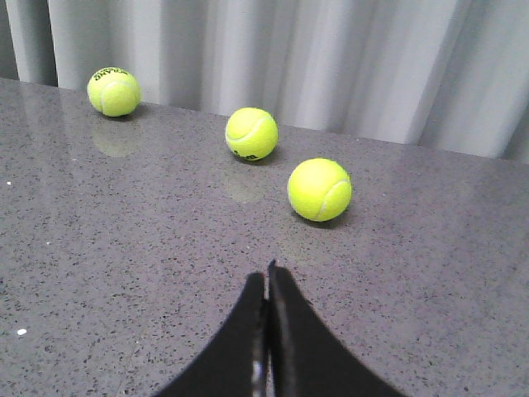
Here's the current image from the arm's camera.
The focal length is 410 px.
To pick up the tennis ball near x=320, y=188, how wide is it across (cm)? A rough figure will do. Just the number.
7
